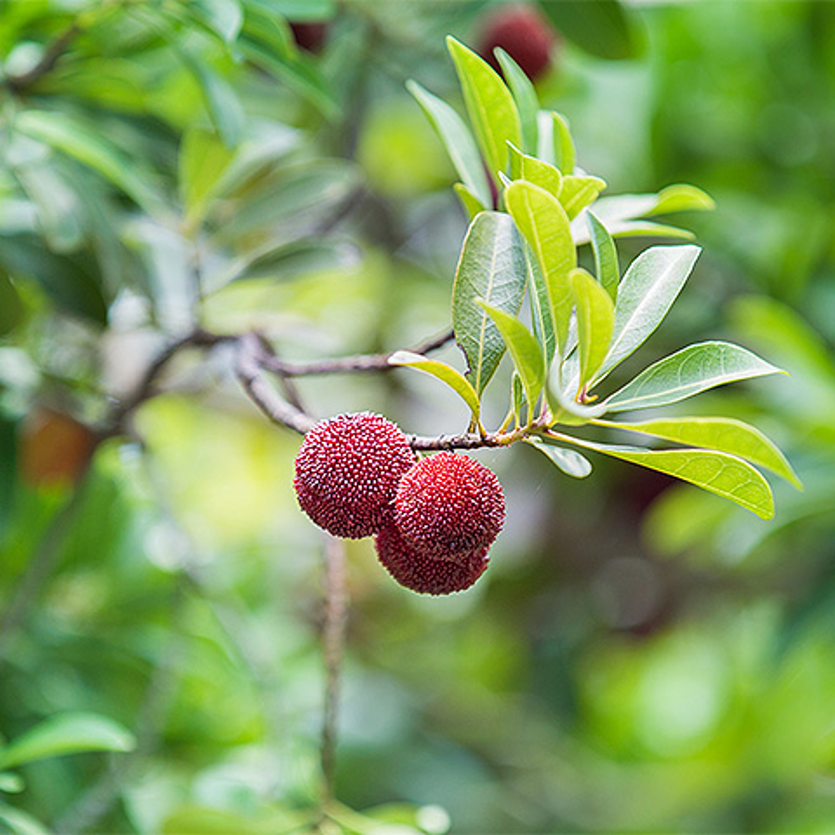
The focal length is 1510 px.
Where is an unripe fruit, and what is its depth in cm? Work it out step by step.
Pixel: (352, 474)
Edges: (327, 531), (374, 414)
Size in the image = √((374 - 327)² + (531 - 414)²) = 126 px
Physical size ≈ 2.4 cm
Depth = focal length · physical size / size in the image = 1510 · 2.4 / 126 = 28.8 cm
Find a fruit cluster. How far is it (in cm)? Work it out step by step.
Pixel: (400, 501)
Edges: (303, 442), (486, 552)
Size in the image = √((486 - 303)² + (552 - 442)²) = 214 px
Physical size ≈ 4.0 cm
Depth = focal length · physical size / size in the image = 1510 · 4.0 / 214 = 28.2 cm
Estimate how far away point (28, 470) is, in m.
0.466
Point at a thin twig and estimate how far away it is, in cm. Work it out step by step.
Pixel: (331, 661)
Edges: (324, 811), (334, 540)
Size in the image = √((334 - 324)² + (811 - 540)²) = 271 px
Physical size ≈ 6.5 cm
Depth = focal length · physical size / size in the image = 1510 · 6.5 / 271 = 36.2 cm
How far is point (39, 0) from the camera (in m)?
0.384
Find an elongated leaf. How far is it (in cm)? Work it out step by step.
Pixel: (698, 472)
Edges: (554, 434), (773, 496)
Size in the image = √((773 - 554)² + (496 - 434)²) = 228 px
Physical size ≈ 4.2 cm
Depth = focal length · physical size / size in the image = 1510 · 4.2 / 228 = 27.8 cm
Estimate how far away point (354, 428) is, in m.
0.284
